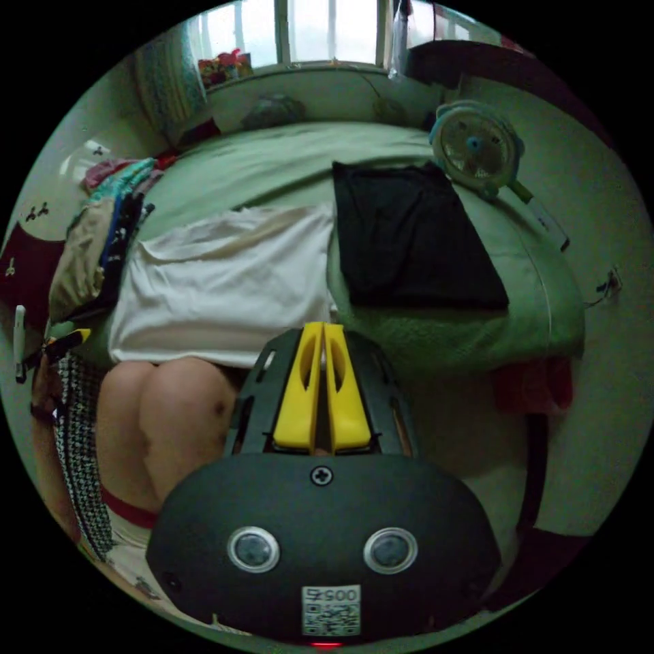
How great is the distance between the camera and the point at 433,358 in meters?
0.28

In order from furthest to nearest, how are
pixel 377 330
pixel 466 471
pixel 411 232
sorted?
1. pixel 466 471
2. pixel 411 232
3. pixel 377 330

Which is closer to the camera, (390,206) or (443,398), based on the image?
(390,206)

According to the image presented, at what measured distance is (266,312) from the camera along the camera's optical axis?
0.28 m

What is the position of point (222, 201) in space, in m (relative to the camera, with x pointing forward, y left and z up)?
(0.398, 0.292, 0.351)

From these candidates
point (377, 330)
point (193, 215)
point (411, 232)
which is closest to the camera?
point (377, 330)

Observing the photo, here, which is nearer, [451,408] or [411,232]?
[411,232]

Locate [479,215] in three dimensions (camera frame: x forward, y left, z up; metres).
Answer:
(0.371, -0.410, 0.320)

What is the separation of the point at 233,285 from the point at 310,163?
493mm

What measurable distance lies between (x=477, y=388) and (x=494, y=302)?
686 millimetres

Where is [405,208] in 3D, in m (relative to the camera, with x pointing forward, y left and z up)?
(0.337, -0.157, 0.260)

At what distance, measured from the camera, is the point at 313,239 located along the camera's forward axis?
316 millimetres

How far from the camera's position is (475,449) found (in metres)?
0.63

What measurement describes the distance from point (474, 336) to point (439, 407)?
581 millimetres

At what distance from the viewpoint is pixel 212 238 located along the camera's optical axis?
346mm

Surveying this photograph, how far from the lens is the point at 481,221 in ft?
1.19

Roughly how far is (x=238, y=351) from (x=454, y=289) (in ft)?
1.17

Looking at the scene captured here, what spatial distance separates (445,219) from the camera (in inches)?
13.06

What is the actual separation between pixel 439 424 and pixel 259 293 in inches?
33.17

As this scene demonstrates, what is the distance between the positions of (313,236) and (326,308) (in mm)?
148

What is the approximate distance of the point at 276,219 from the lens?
1.151 ft

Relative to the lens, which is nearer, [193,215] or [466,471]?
[193,215]

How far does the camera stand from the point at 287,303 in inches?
10.87
